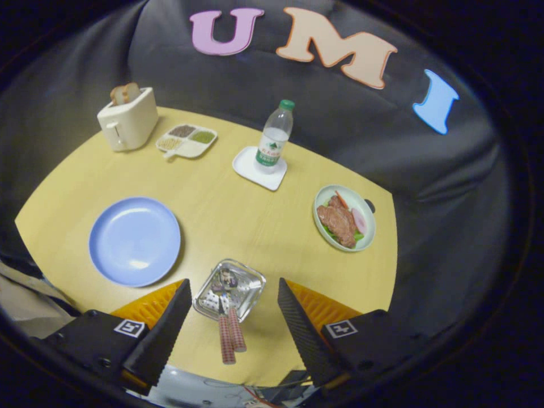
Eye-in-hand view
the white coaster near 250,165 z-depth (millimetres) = 502
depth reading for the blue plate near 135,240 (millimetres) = 296
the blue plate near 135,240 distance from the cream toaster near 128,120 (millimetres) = 363
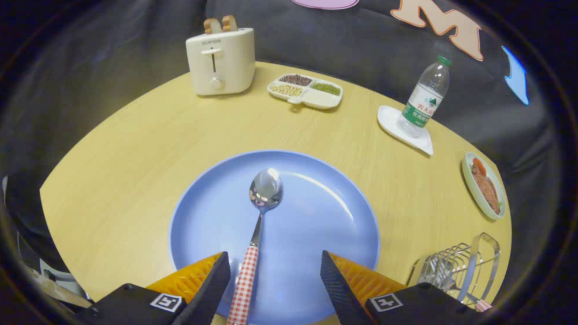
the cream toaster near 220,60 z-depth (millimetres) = 306
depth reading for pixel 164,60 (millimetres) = 560
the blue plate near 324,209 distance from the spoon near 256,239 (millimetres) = 85
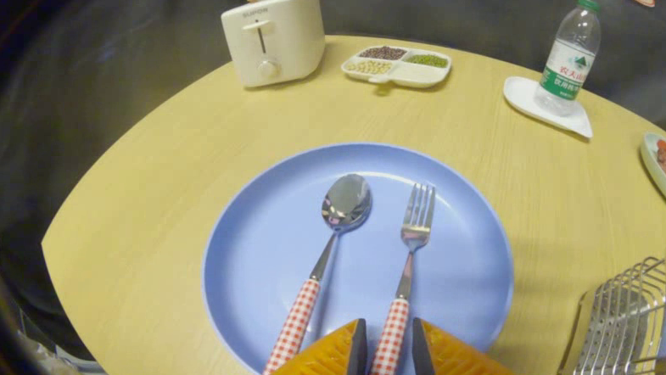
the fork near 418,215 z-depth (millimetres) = 203
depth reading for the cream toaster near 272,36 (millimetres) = 338
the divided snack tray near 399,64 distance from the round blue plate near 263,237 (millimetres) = 354
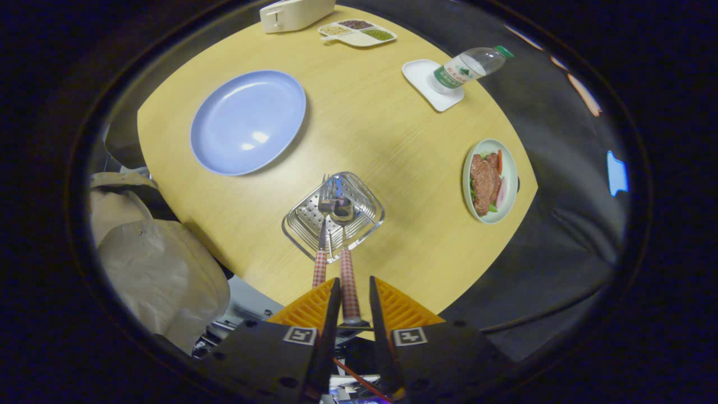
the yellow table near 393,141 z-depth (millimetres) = 293
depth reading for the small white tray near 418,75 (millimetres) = 270
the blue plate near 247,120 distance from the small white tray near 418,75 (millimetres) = 347
